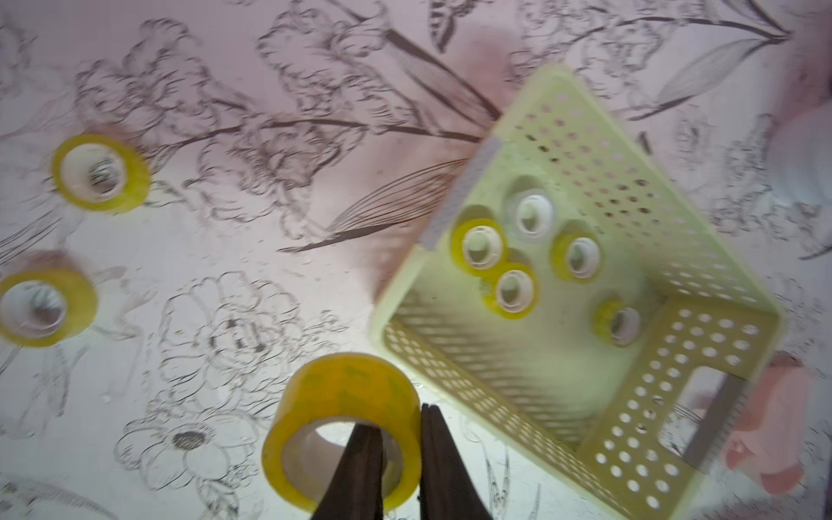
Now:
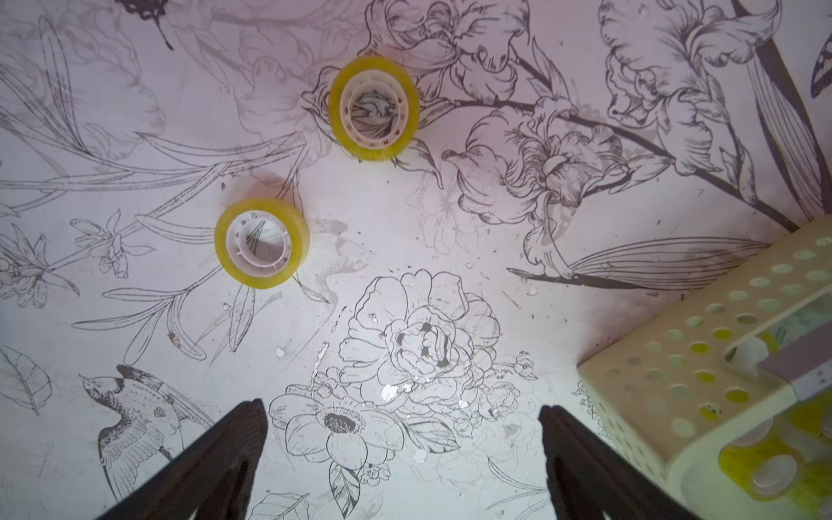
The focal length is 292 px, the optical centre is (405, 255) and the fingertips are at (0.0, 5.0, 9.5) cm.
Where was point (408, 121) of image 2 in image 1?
[128, 171]
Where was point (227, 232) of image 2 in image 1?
[3, 311]
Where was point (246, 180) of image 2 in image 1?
[17, 264]
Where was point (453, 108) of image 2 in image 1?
[177, 149]
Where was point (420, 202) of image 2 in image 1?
[180, 227]
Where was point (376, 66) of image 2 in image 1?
[85, 141]
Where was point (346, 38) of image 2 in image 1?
[65, 130]
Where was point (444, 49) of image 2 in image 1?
[150, 111]
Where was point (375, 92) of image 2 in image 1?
[106, 159]
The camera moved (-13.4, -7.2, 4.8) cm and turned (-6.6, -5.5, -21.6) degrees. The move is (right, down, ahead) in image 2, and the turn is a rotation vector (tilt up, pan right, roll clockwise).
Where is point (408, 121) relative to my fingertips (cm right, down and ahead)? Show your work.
In image 1: (128, 171)
Lens distortion: small
Without the rotation = (128, 171) rotated by (6.6, 5.5, 21.6) degrees = (216, 51)
Disparity in x = 216 − 408 = -192 px
Pixels from centre = 216 − 405 = -189 px
Depth = (focal length × move right − pixels from centre × move ahead) / disparity = (292 × (-13.4) − (-189) × 4.8) / (-192) = (-3912.8 − (-907.2)) / (-192) = -3005.6 / (-192) = 15.7 cm
Right of the camera ≈ 0.2 cm
Down from the camera ≈ -6.7 cm
Offset = (right, down, depth) − fingertips = (0.2, -6.7, 15.7) − (0.0, 5.0, 9.5) = (0.2, -11.7, 6.2) cm
Between the fingers? no
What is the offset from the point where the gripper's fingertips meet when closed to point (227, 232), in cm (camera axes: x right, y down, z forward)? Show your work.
In image 1: (3, 311)
Lens distortion: small
Without the rotation = (3, 311) rotated by (6.6, 5.5, 21.6) degrees = (83, 142)
Disparity in x = 83 − 227 = -144 px
Pixels from centre = 83 − 405 = -322 px
Depth = (focal length × move right − pixels from centre × move ahead) / disparity = (292 × (-13.4) − (-322) × 4.8) / (-144) = (-3912.8 − (-1545.6)) / (-144) = -2367.2 / (-144) = 16.4 cm
Right of the camera = (x − centre x) × depth / focal length = (227 − 405) × 16.4 / 292 = -10.0 cm
Down from the camera = (y − centre y) × depth / focal length = (232 − 255) × 16.4 / 292 = -1.3 cm
Offset = (right, down, depth) − fingertips = (-10.0, -1.3, 16.4) − (0.0, 5.0, 9.5) = (-10.0, -6.3, 6.9) cm
Between the fingers? no
